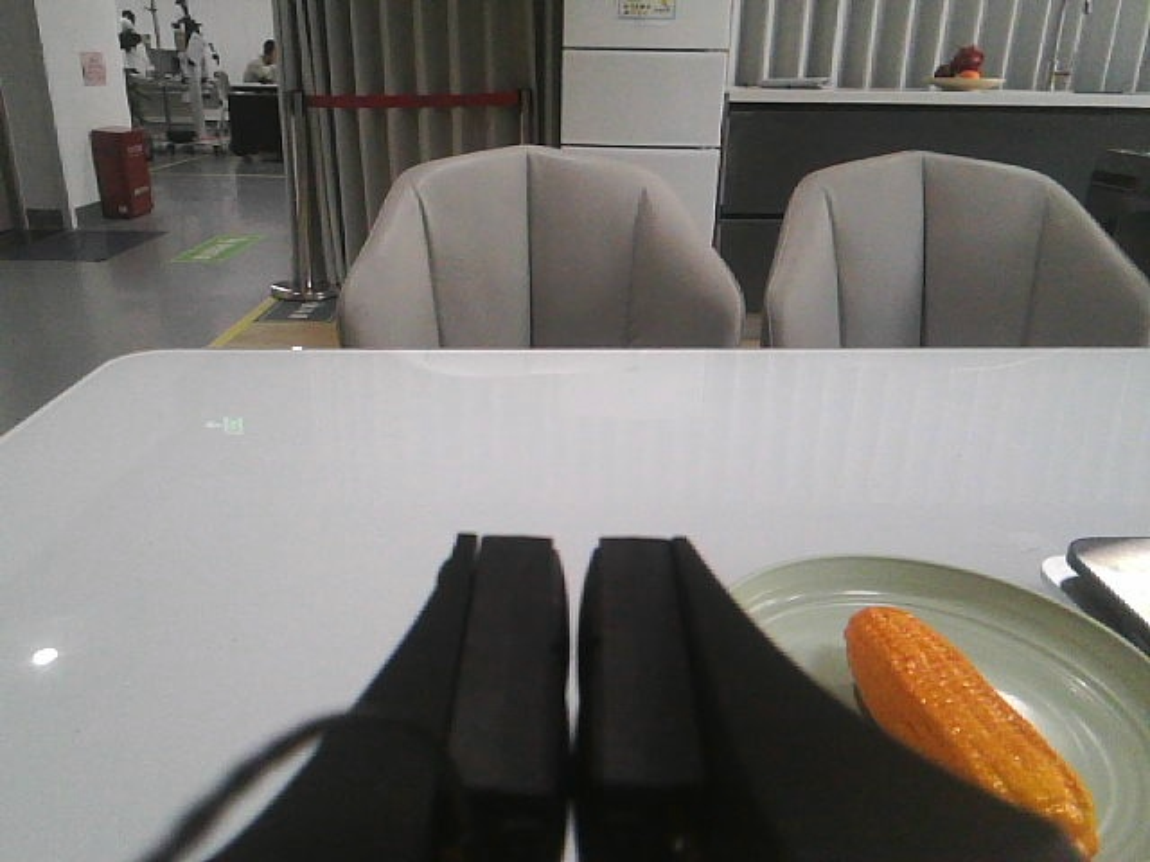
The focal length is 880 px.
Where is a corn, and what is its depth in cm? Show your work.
Position in the image: (965, 721)
Edge pixels: (845, 631), (1099, 821)
Size in pixels = √((1099 − 845)² + (821 − 631)²) = 317 px
Actual size ≈ 11.8 cm
Depth = focal length × actual size ÷ size in pixels = 880 × 11.8 ÷ 317 = 32.8 cm
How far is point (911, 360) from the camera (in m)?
0.86
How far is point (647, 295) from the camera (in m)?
1.11
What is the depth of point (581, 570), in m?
0.49
